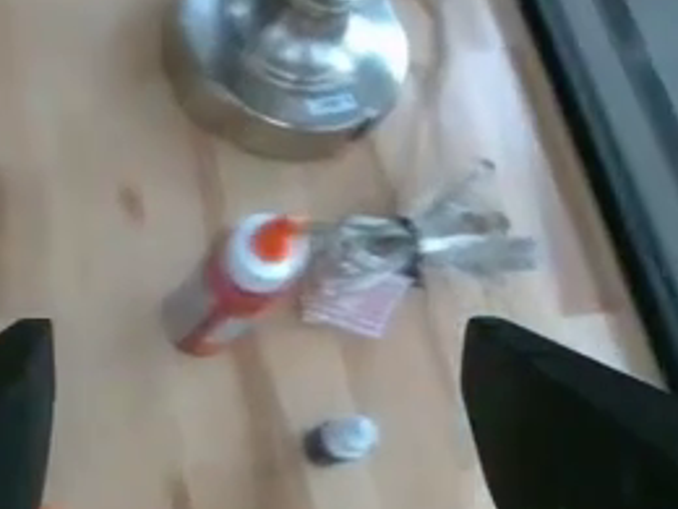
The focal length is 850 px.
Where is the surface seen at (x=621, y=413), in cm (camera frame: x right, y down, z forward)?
(2.6, 1.5, 8.6)

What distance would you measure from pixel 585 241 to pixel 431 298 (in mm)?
114

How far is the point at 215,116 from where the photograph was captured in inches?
16.81

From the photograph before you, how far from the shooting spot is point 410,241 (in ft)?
1.388

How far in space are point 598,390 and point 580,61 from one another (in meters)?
0.487

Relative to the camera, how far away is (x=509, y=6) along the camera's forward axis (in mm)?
565

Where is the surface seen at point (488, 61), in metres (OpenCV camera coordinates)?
(0.089, -0.119, 0.538)

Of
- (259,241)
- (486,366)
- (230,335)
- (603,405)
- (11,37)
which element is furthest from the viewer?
(11,37)

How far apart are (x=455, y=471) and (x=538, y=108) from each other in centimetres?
23.5

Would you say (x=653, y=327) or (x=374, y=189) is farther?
(x=653, y=327)

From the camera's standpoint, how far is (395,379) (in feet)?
1.406

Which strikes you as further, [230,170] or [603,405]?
[230,170]

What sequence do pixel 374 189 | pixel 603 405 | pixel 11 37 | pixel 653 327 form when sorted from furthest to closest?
pixel 653 327, pixel 374 189, pixel 11 37, pixel 603 405

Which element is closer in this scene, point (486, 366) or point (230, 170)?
point (486, 366)

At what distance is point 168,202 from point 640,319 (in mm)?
274

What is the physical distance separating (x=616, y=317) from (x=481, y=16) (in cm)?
20.1

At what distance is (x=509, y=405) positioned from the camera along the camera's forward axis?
4.15 inches

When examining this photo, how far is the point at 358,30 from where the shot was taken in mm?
447

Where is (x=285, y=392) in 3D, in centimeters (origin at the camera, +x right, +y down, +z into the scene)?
(-2.6, 6.4, 40.2)

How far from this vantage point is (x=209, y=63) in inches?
16.38

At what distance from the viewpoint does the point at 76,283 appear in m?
0.378

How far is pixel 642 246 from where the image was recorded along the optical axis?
508mm

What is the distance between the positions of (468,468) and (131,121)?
0.778 feet
